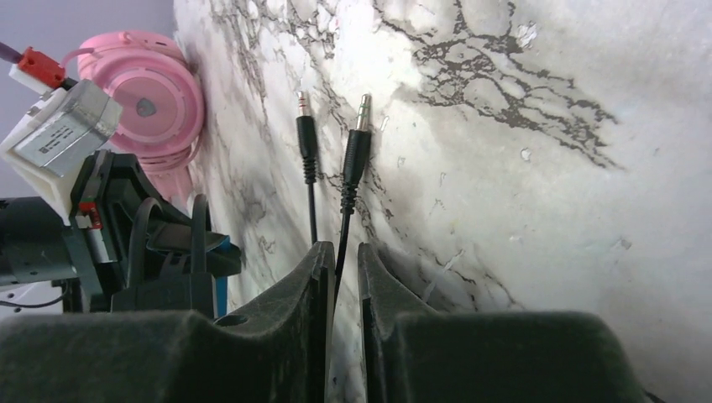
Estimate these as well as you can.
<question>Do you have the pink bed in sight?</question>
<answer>No.</answer>
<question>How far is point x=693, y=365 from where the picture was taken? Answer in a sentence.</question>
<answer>It's 2.7 inches away.</answer>
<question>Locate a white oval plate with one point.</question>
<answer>I can't tell, because I don't see any white oval plate.</answer>
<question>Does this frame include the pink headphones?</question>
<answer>Yes.</answer>
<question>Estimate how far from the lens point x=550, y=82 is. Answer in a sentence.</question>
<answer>It's about 3.4 inches away.</answer>
